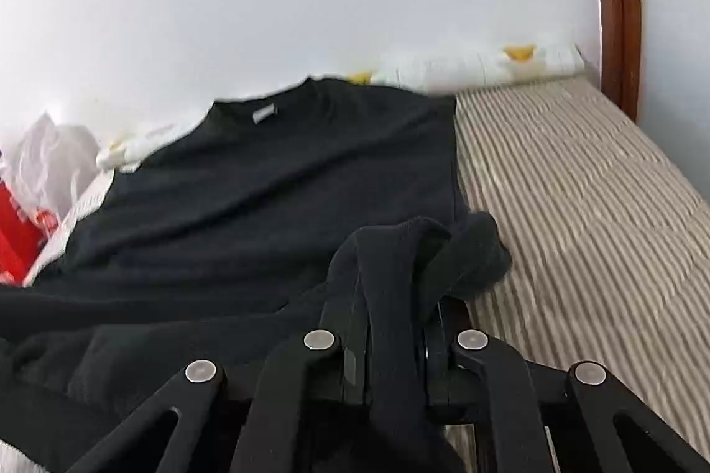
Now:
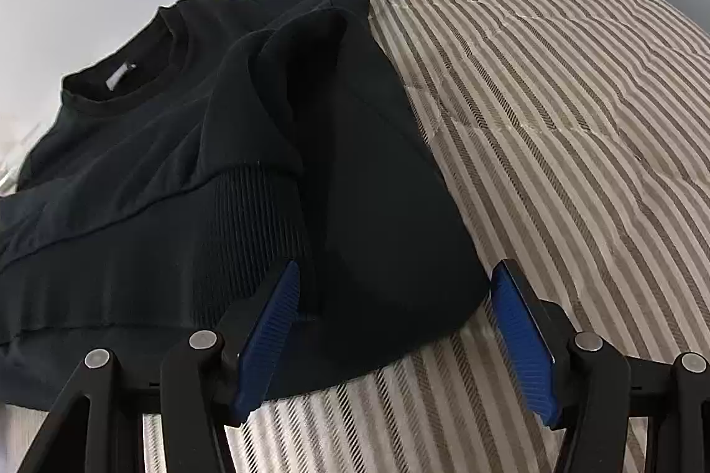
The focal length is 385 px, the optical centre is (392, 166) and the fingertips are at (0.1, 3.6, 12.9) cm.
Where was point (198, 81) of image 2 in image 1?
[335, 132]
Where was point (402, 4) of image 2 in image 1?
[474, 115]
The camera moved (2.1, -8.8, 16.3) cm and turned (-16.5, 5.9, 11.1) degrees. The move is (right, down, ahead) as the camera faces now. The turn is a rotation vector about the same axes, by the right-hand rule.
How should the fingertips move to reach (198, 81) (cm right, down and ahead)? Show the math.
Match in image 1: (335, 132)
Lens distortion: too large to triangulate
Depth by eye ~ 30.1 cm
Right of the camera ~ -17.0 cm
Down from the camera ~ -7.5 cm
Offset = (right, down, depth) - fingertips = (-17.0, -7.5, 30.1) - (0.1, 3.6, 12.9) = (-17.1, -11.1, 17.2) cm
Would closing now pinch that exact spot? no
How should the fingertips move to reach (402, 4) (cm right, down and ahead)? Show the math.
Match in image 1: (474, 115)
Lens distortion: too large to triangulate
Depth by eye ~ 30.6 cm
Right of the camera ~ 0.9 cm
Down from the camera ~ -13.8 cm
Offset = (right, down, depth) - fingertips = (0.9, -13.8, 30.6) - (0.1, 3.6, 12.9) = (0.8, -17.4, 17.7) cm
Would closing now pinch that exact spot? no
